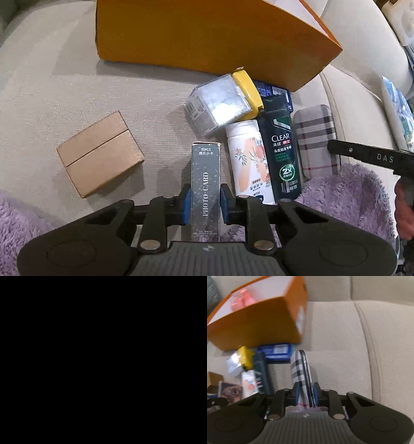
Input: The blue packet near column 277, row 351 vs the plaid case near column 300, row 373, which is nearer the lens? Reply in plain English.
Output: Depth-wise, of the blue packet near column 277, row 351 and the plaid case near column 300, row 373, the nearer is the plaid case.
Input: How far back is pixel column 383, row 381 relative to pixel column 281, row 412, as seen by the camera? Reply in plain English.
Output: Measured from the camera, pixel column 383, row 381 sits behind pixel column 281, row 412 by 4.6 inches.
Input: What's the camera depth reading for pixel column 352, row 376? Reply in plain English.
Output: Pixel column 352, row 376 is at a depth of 7.7 inches.
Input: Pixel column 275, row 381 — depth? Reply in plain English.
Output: In this image, the depth of pixel column 275, row 381 is roughly 8.7 inches.
